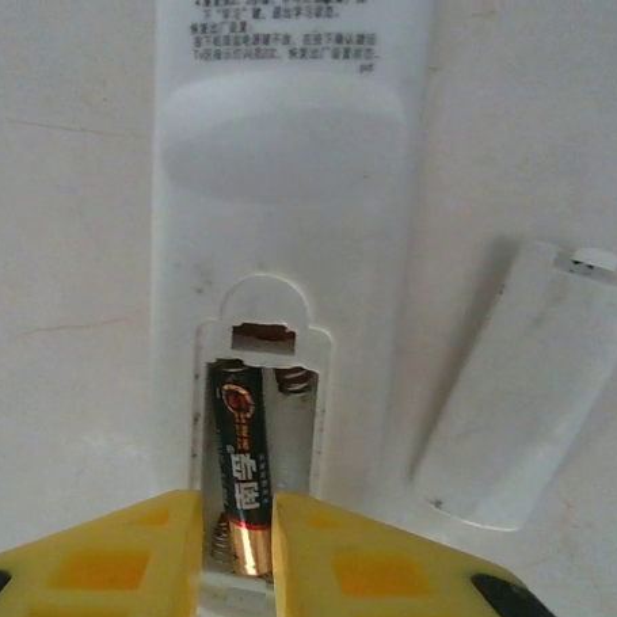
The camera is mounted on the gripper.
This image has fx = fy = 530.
Question: Toward the white remote control: must the white battery cover at x=532, y=393 shift left or right in the frame?
Answer: left

Question: Is the white battery cover at x=532, y=393 narrower than a width of 1.3 centimetres?
Answer: no

Question: Looking from the white battery cover at x=532, y=393 in the image, is the white remote control up or down?
Answer: up

